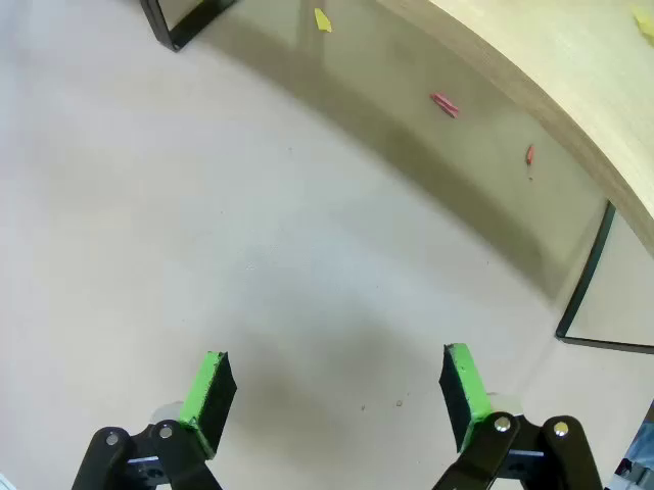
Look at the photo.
The depth of the point at [340, 83] exceeds that of the point at [182, 453] by 18.5cm.
The point at [286, 336] lies at a distance from the point at [244, 413] of about 6.3cm.
The vector from the point at [304, 69] to the point at [340, 83] has a length of 3.0cm.
The estimated depth of the point at [244, 413] from the camera is 23.2cm.
Seen from the camera, the point at [286, 336] lies at a depth of 24.1cm.
Measured in 3D, the distance from the point at [167, 143] to the point at [354, 242] is 15.3cm.
As far as I can tell, the point at [304, 69] is 26.0cm from the camera.
Along the camera's viewing axis, the point at [167, 143] is 24.3cm out.
